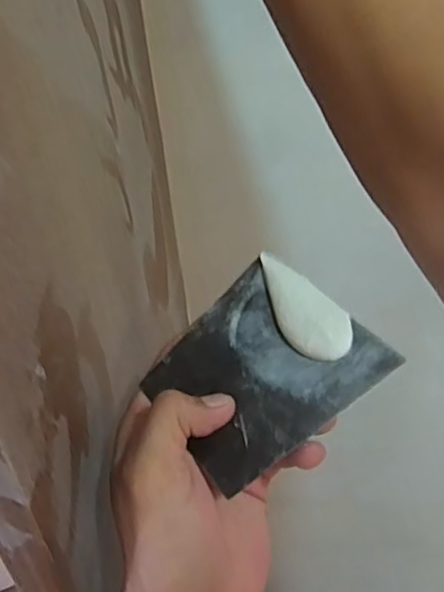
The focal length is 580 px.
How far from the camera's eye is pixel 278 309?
0.285 m

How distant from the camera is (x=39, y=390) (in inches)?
8.69

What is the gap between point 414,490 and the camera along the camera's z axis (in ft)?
2.586

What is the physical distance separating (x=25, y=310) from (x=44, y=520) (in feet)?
0.266

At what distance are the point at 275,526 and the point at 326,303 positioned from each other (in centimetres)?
67.7

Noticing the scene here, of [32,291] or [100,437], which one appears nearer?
[32,291]

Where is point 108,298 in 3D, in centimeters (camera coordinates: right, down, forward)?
(-6.1, 0.2, 31.4)

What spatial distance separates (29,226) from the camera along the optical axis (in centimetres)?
21.8

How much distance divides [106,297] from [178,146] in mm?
200

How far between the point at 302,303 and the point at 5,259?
13.9 cm

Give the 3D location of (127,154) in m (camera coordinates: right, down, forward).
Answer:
(-0.058, -0.086, 0.360)

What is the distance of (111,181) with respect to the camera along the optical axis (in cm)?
32.8

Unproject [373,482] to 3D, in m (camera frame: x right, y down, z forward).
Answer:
(0.214, 0.263, 0.811)

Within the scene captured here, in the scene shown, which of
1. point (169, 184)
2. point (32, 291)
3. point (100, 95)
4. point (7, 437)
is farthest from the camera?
point (169, 184)

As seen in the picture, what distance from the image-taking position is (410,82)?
243 millimetres

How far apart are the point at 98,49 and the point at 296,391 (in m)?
0.204

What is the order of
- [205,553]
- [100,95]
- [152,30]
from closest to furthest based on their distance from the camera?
1. [205,553]
2. [100,95]
3. [152,30]

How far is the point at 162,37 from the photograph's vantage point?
1.396 ft

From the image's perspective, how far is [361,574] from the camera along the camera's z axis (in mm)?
842

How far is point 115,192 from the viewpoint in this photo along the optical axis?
0.336 meters

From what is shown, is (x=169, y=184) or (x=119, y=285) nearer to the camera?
(x=119, y=285)

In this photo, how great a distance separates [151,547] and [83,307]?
111 millimetres

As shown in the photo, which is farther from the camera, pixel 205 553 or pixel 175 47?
pixel 175 47
